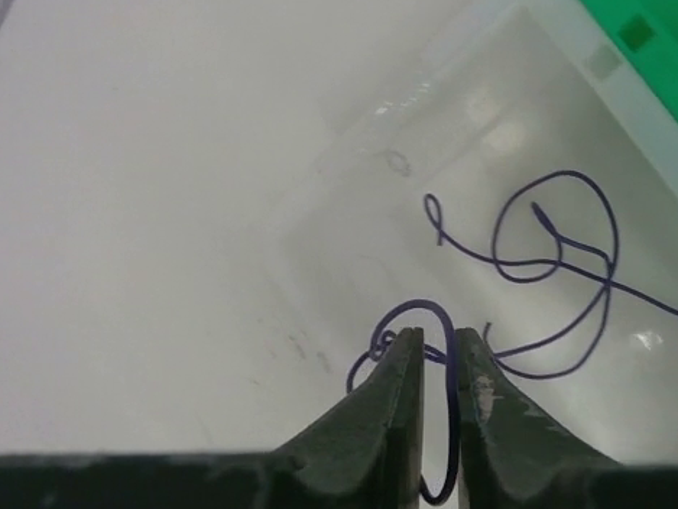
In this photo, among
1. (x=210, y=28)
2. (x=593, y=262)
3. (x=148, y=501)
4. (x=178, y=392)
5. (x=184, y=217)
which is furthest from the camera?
(x=178, y=392)

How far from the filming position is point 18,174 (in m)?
0.383

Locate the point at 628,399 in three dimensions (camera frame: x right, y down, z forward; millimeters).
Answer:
(110, 55, 222)

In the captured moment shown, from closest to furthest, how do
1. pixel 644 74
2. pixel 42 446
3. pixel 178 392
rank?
pixel 644 74 → pixel 178 392 → pixel 42 446

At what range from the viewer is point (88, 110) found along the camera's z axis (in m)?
0.347

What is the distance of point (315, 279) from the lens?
0.290m

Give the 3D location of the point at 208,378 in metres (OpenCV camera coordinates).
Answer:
(-0.064, 0.063, 0.334)

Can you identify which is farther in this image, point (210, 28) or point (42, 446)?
point (42, 446)

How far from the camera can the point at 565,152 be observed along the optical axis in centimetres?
22.0

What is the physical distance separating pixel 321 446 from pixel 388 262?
18.6cm

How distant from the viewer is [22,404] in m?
0.415

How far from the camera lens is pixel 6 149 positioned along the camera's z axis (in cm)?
38.5

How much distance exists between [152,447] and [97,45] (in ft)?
0.700

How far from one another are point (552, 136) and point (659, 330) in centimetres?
8.2

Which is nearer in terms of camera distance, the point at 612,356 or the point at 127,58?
the point at 612,356

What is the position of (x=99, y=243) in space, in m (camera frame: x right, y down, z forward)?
(-0.125, -0.006, 0.359)

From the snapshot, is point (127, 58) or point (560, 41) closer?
point (560, 41)

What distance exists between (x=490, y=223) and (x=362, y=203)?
0.057 m

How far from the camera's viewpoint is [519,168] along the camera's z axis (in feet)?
0.753

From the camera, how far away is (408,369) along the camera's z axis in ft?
0.364

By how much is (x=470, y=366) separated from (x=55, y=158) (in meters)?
0.317

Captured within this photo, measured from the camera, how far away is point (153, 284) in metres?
0.343

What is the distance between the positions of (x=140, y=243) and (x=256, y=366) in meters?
0.090
